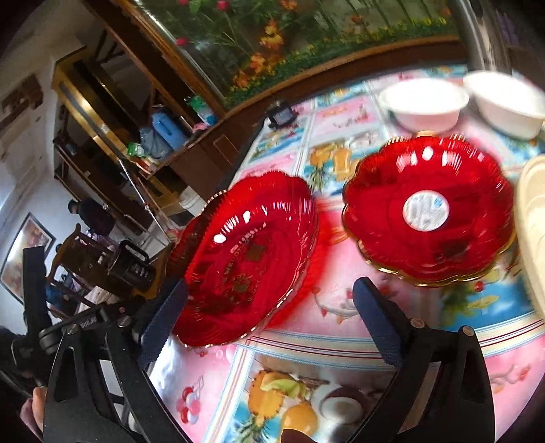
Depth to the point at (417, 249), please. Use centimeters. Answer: Estimated at 13.5 cm.
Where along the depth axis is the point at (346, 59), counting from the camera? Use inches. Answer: Approximately 31.1 in.
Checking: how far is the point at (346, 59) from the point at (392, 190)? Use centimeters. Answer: Around 105.6 cm.
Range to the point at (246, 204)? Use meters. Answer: About 0.260 m.
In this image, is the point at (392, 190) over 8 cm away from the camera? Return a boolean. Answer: true
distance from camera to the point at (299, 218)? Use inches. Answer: Maybe 8.0 in.
